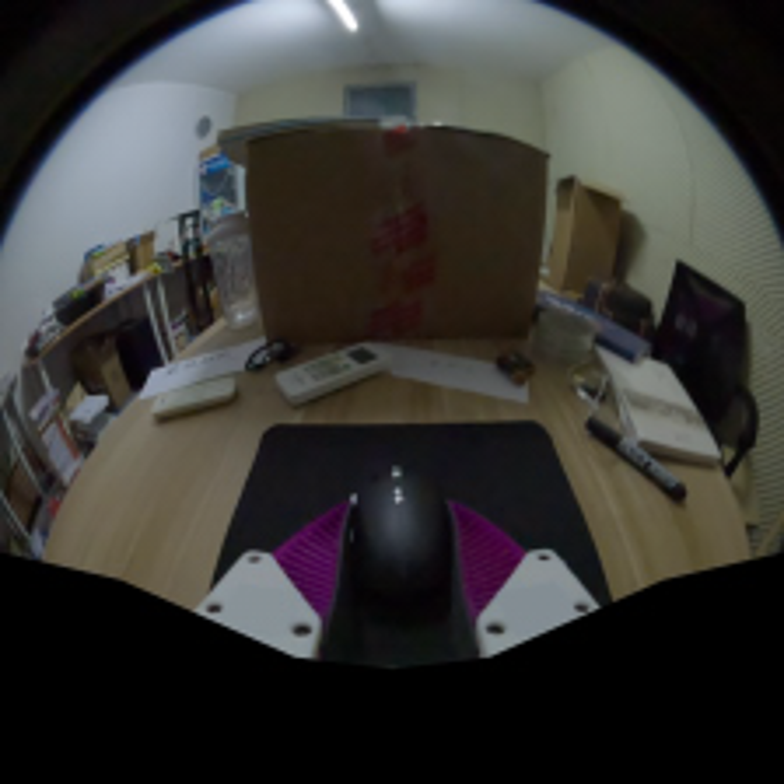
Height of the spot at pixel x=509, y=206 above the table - 20.5 centimeters.
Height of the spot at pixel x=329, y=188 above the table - 22.2 centimeters.
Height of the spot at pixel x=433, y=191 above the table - 21.5 centimeters.
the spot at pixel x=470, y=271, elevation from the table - 10.7 centimeters.
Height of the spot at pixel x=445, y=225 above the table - 17.0 centimeters.
